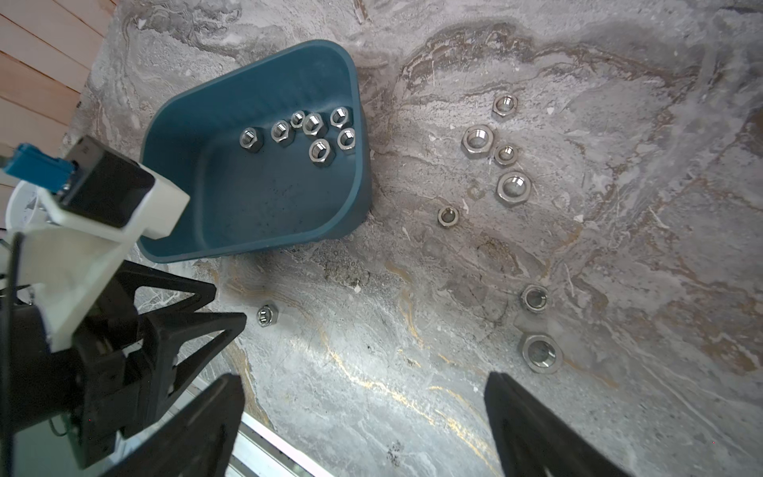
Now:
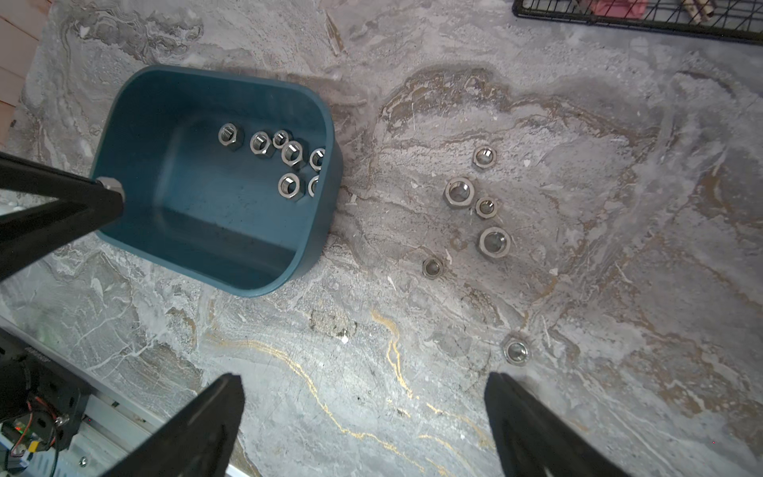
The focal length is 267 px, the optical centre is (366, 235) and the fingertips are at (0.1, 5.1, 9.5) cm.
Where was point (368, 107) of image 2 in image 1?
[389, 67]
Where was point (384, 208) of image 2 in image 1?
[401, 161]
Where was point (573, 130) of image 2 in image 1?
[602, 75]
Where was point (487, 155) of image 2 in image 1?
[508, 103]
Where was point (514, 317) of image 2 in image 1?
[533, 266]
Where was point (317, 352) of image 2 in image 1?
[330, 301]
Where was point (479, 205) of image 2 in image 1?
[498, 153]
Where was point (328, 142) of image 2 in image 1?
[353, 94]
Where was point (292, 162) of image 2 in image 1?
[314, 132]
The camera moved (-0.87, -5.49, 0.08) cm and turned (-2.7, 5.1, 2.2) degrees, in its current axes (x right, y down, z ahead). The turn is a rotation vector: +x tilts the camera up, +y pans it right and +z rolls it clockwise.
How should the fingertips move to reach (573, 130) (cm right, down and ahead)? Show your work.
In image 1: (602, 75)
Lens distortion: small
Corrected for the turn = (602, 75) rotated by (2.7, -5.1, -2.2) degrees = (563, 61)
Shift in y = 61 - 130 = -69 px
Pixels from centre = 61 - 235 = -174 px
Depth = (focal length · move down - pixels from centre · move ahead) / shift = (267 · (-5.49) - (-174) · 0.08) / (-69) = (-1465.83 - (-13.92)) / (-69) = -1451.91 / (-69) = 21.0 cm
Right of the camera ≈ 16.4 cm
Down from the camera ≈ -7.7 cm
Offset = (right, down, depth) - fingertips = (16.4, -7.7, 21.0) - (0.1, 5.1, 9.5) = (16.3, -12.8, 11.5) cm
If I closed now, would that point be between the fingertips? no
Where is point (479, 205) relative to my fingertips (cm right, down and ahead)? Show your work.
In image 1: (498, 153)
Lens distortion: small
Corrected for the turn = (498, 153) rotated by (2.7, -5.1, -2.2) degrees = (468, 138)
Shift in y = 138 - 205 = -67 px
Pixels from centre = 138 - 235 = -97 px
Depth = (focal length · move down - pixels from centre · move ahead) / shift = (267 · (-5.49) - (-97) · 0.08) / (-67) = (-1465.83 - (-7.76)) / (-67) = -1458.07 / (-67) = 21.8 cm
Right of the camera ≈ 9.3 cm
Down from the camera ≈ -2.3 cm
Offset = (right, down, depth) - fingertips = (9.3, -2.3, 21.8) - (0.1, 5.1, 9.5) = (9.2, -7.4, 12.3) cm
If I closed now, would that point be between the fingertips? no
